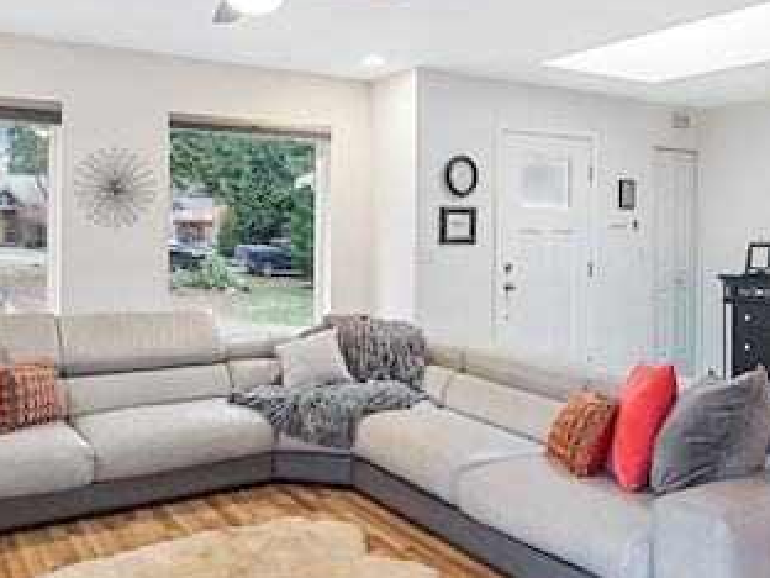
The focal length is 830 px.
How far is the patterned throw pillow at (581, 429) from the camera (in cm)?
308.8
